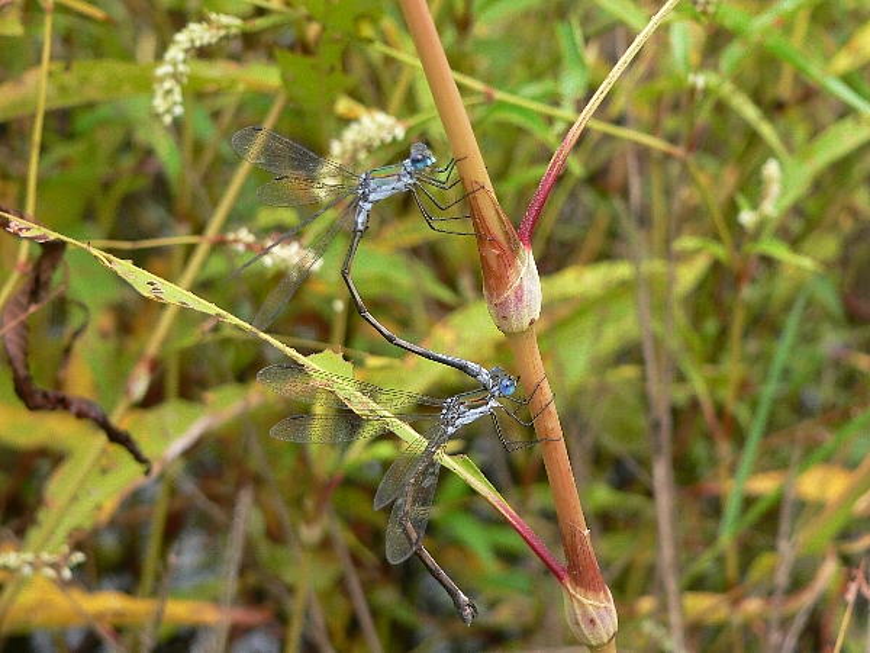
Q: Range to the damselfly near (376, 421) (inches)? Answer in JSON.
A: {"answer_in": 6.5}
